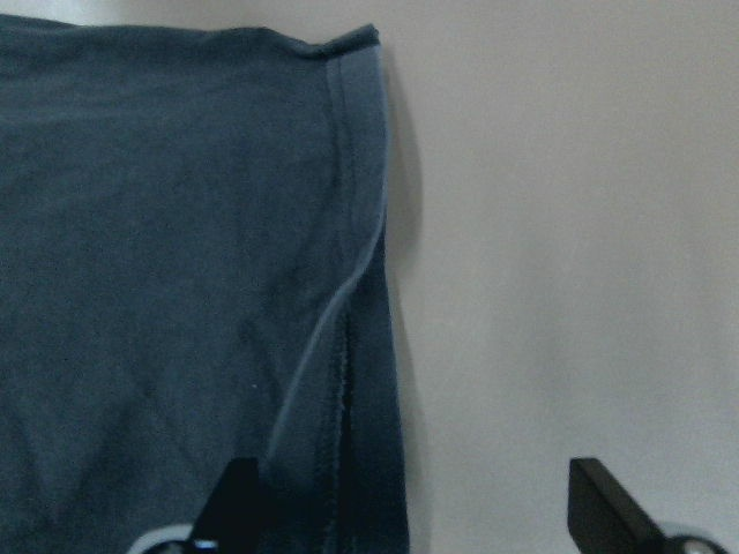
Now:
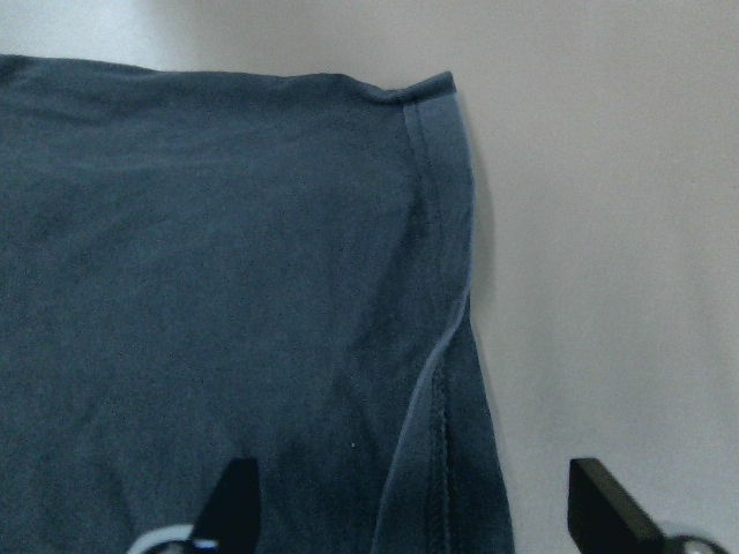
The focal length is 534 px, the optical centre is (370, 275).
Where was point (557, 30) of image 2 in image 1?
out of view
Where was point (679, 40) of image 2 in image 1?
out of view
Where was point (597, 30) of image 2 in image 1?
out of view
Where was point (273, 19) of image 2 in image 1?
out of view
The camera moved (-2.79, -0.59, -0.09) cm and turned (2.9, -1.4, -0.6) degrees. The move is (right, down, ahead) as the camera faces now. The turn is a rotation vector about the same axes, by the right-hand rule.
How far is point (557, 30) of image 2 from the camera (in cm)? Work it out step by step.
In image 1: out of view, so can't triangulate
Depth by eye ~ 29.8 cm
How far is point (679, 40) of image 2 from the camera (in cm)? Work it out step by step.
In image 1: out of view, so can't triangulate
Depth by eye ~ 29.5 cm
